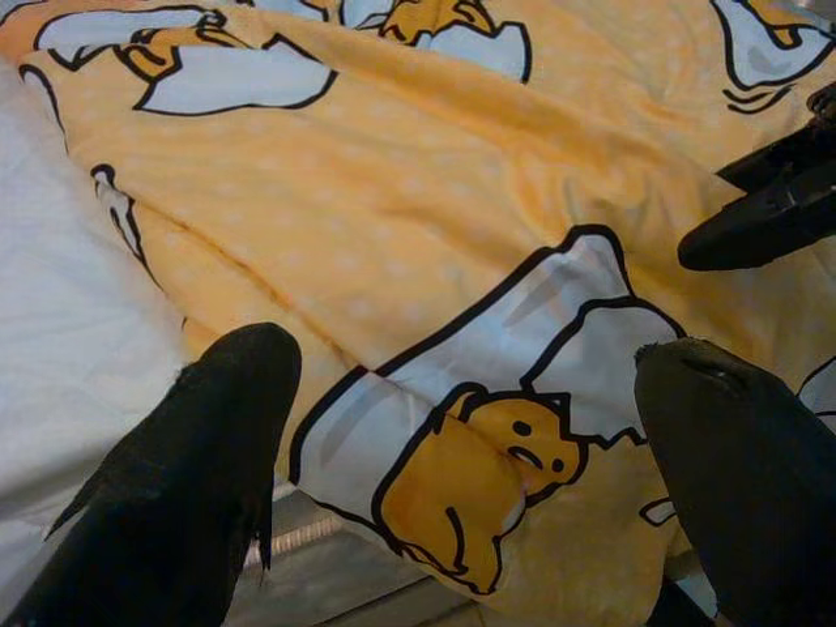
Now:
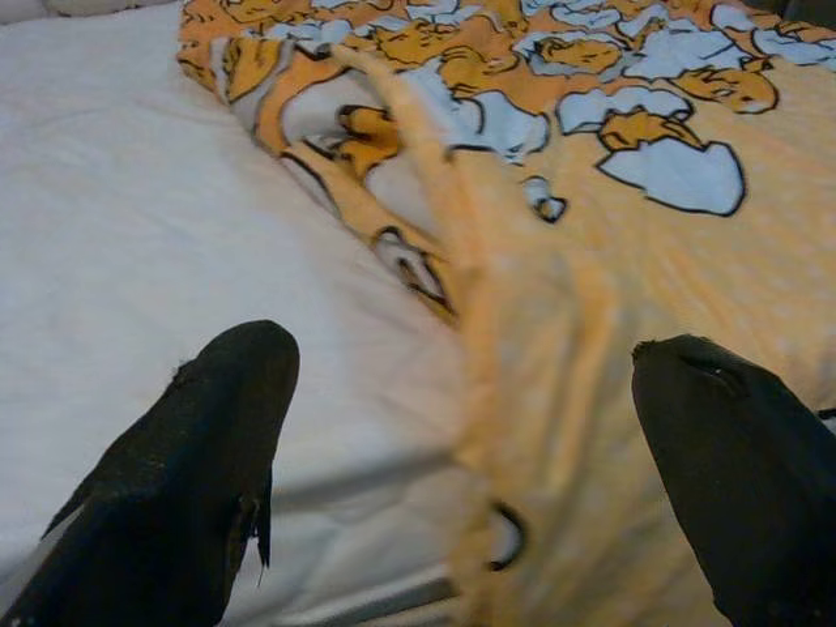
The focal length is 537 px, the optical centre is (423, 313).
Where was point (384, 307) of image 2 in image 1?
[99, 271]
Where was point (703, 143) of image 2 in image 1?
[495, 25]
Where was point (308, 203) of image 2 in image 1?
[52, 150]
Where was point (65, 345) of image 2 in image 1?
out of view
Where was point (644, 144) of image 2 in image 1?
[427, 34]
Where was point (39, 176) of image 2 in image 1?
out of view
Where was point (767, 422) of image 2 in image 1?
on the gripper
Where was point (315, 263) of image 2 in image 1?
[41, 225]
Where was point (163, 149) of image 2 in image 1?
out of view
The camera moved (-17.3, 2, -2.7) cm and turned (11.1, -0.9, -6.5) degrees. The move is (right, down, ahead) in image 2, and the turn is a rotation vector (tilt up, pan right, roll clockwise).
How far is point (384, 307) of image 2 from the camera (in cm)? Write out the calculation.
In image 1: (99, 271)
Lens distortion: small
Corrected for the turn = (99, 271) rotated by (-11.1, 0.9, 6.5) degrees = (112, 339)
Shift in x = 112 - 384 = -272 px
Pixels from centre = 112 - 423 = -311 px
Depth = (focal length * move right - pixels from centre * move ahead) / shift = (537 * (-17.3) - (-311) * (-2.7)) / (-272) = (-9290.1 - 839.7) / (-272) = -10129.8 / (-272) = 37.2 cm
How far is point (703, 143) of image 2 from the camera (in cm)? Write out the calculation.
In image 1: (495, 25)
Lens distortion: small
Corrected for the turn = (495, 25) rotated by (-11.1, 0.9, 6.5) degrees = (522, 156)
Shift in x = 522 - 703 = -181 px
Pixels from centre = 522 - 423 = 99 px
Depth = (focal length * move right - pixels from centre * move ahead) / shift = (537 * (-17.3) - 99 * (-2.7)) / (-181) = (-9290.1 - (-267.3)) / (-181) = -9022.8 / (-181) = 49.8 cm
